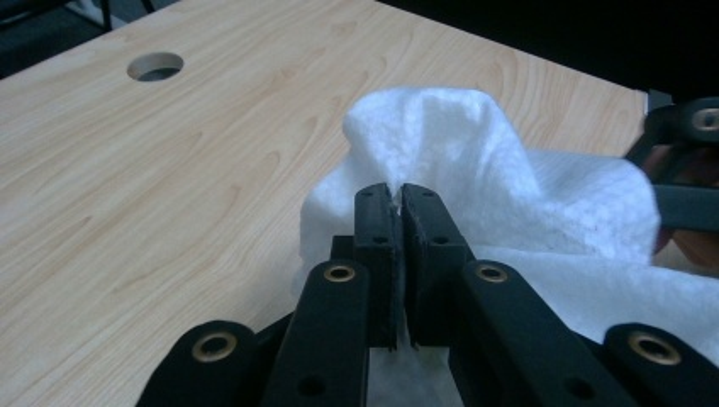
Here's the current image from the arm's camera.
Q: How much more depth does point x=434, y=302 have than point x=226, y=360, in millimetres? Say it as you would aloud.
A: twenty-four millimetres
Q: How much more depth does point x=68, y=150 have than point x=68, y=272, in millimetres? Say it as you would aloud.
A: fifty-eight millimetres
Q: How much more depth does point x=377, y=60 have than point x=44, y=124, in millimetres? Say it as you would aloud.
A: eighty millimetres
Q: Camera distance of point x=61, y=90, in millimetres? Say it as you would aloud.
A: three hundred thirteen millimetres
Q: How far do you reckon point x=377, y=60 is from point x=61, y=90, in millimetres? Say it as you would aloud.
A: two hundred eighty-three millimetres
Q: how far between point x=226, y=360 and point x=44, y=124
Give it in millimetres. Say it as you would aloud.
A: three hundred thirty-five millimetres
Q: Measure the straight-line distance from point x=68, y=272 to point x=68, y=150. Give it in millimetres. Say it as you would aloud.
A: one hundred nine millimetres
